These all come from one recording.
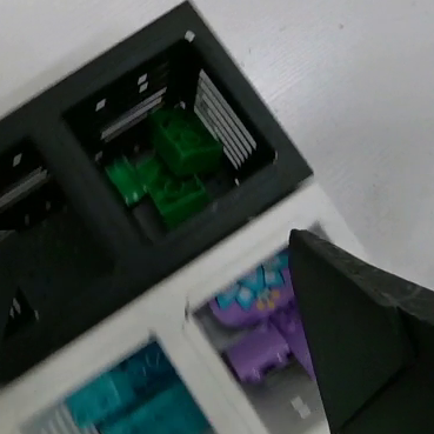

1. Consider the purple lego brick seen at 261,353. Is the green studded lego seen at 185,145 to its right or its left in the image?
Left.
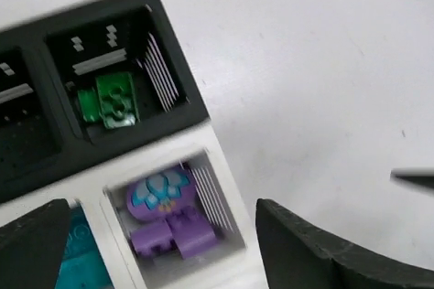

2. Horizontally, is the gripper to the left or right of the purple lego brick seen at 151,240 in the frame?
Right.
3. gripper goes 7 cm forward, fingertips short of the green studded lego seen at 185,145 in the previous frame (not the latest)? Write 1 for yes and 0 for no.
1
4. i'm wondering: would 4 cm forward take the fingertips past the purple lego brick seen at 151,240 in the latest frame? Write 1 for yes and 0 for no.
0
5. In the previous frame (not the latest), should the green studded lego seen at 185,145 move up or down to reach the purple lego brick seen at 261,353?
Down.
